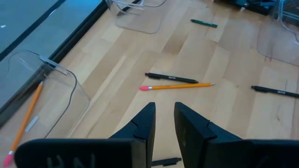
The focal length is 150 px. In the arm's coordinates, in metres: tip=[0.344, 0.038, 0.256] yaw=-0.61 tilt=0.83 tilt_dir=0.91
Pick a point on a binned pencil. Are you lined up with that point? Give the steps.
Binned pencil: pixel (26, 117)
Where the gripper would land if lowered straight down: (149, 146)
Offset right in the picture ≈ -0.297 m
Offset up in the picture ≈ 0.064 m
Picture right, in the arm's axes = (cos(yaw), sin(yaw)) = (cos(-0.61), sin(-0.61)) = (0.820, -0.573)
Picture up, in the arm's axes = (-sin(yaw), cos(yaw)) = (0.573, 0.820)
Move = offset right × picture right + offset up × picture up = -0.297 × (0.820, -0.573) + 0.064 × (0.573, 0.820) = (-0.207, 0.223) m
New position = tip + move = (0.344, 0.038) + (-0.207, 0.223) = (0.137, 0.261) m
Length of the move = √((-0.207)² + 0.223²) = 0.304 m
Lined up (within 0.02 m)? 0.304 ≥ 0.02, so no
